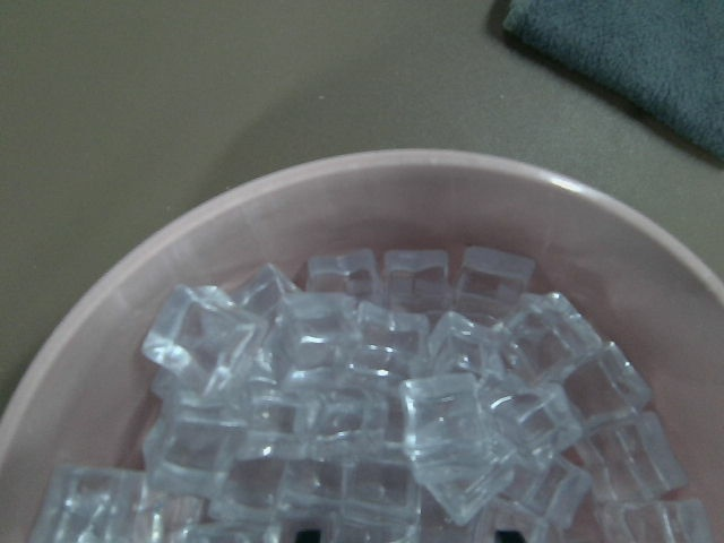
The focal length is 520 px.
The camera sees the spot at x=164, y=431 at a depth of 14.9 cm.
The distance from the camera to the spot at x=690, y=359 comes out to 14.6 cm.
The range from the camera to the spot at x=65, y=217 is 20.7 cm.
Along the camera's viewing axis, the spot at x=384, y=267 is 17.7 cm out.
Comparing how far the spot at x=123, y=434 and the spot at x=535, y=136 are from the camera, the farther is the spot at x=535, y=136.
Looking through the camera, the spot at x=303, y=136 is about 21.5 cm away.
